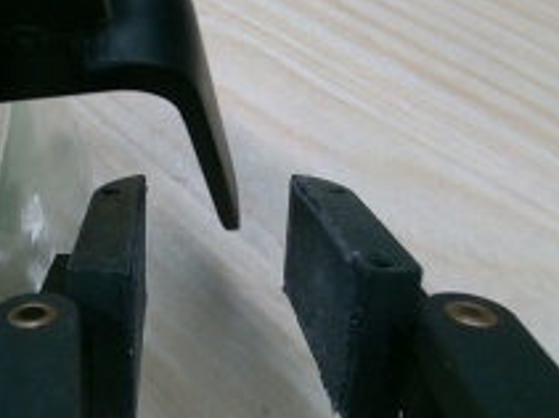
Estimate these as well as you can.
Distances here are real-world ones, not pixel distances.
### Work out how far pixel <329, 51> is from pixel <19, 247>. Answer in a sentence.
Pixel <329, 51> and pixel <19, 247> sit about 4.0 in from each other.

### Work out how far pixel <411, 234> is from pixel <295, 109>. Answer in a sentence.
Pixel <411, 234> and pixel <295, 109> sit about 1.7 in from each other.

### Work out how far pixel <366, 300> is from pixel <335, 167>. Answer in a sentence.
Pixel <366, 300> and pixel <335, 167> sit about 3.0 in from each other.

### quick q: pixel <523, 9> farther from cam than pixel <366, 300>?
Yes

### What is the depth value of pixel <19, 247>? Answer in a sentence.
In camera coordinates, pixel <19, 247> has a depth of 4.4 in.

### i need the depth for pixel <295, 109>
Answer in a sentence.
Pixel <295, 109> sits 6.1 in from the camera.

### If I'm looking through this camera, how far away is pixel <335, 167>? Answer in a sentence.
The distance from the camera to pixel <335, 167> is 5.8 in.

